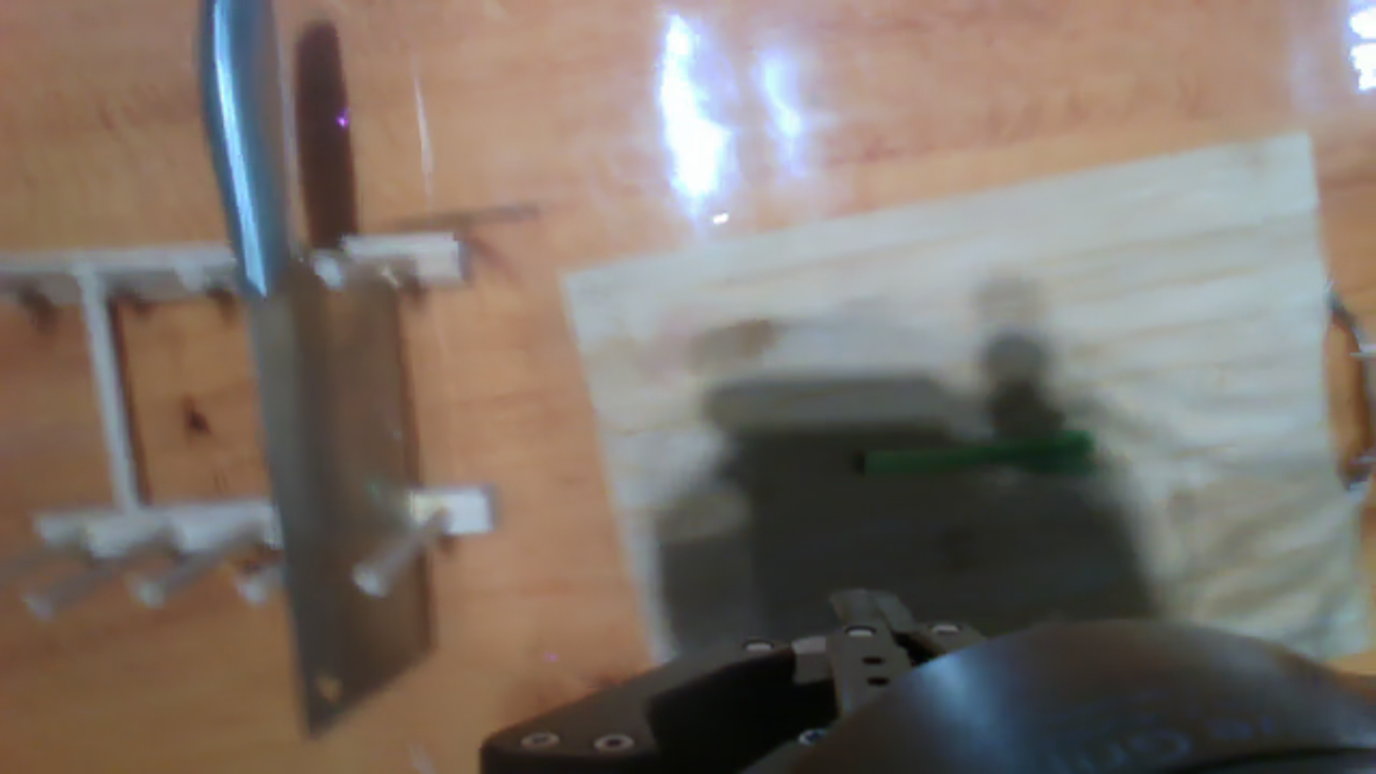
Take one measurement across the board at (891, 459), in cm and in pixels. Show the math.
Real size: about 32.2 cm
Endpoints: (615, 501), (1322, 394)
Apparent size = sqrt((1322 - 615)^2 + (501 - 394)^2) = 715 px
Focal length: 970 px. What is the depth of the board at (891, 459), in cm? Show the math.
Depth = focal length * real size / apparent size = 970 * 32.2 / 715 = 43.7 cm
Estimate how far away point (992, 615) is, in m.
0.453
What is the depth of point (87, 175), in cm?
45.1
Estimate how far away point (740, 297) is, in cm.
43.5
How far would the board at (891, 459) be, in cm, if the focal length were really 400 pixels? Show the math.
Depth = focal length * real size / apparent size = 400 * 32.2 / 715 = 18.0 cm
